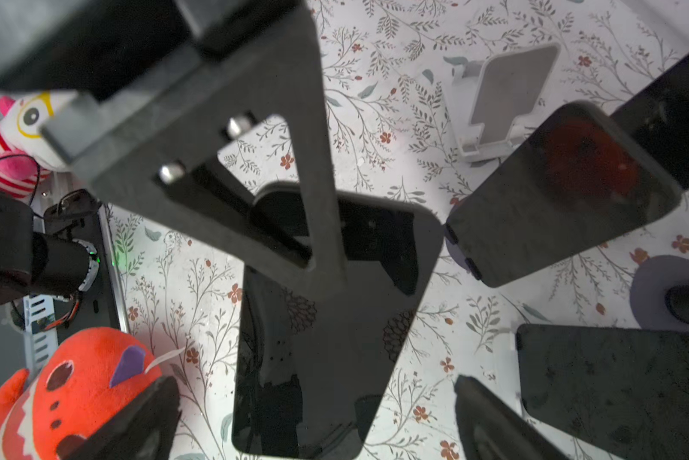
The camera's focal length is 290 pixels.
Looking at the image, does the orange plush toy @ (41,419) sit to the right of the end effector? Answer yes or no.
No
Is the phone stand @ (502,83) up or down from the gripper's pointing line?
It's up in the gripper's frame.
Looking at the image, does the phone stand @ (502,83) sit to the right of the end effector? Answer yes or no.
Yes
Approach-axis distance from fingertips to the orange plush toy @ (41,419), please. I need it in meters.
Close to 0.08 meters.
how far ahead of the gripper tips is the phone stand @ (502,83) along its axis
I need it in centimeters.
23 centimeters from the fingertips.
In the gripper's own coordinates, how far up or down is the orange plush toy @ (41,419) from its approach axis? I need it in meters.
Go 0.14 meters down.
